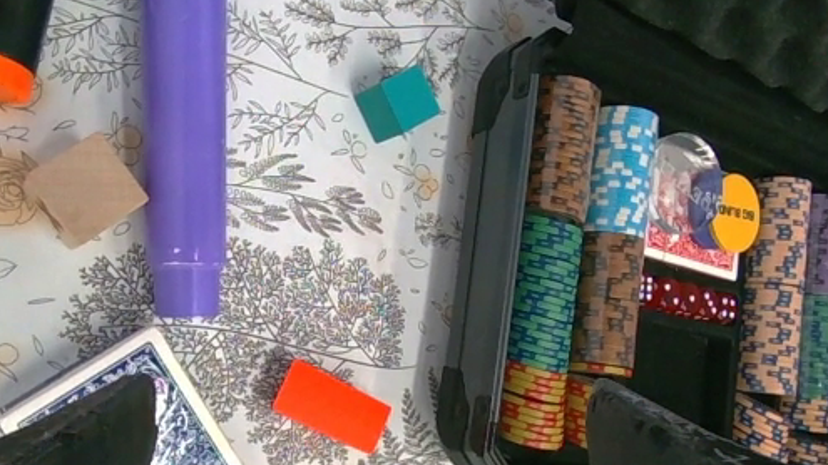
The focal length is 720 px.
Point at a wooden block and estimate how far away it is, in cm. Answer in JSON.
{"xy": [87, 191], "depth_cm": 25.4}
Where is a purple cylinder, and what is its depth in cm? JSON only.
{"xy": [176, 163], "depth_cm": 27.2}
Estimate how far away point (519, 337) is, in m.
0.341
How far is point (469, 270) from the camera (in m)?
0.347
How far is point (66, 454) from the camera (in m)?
0.106
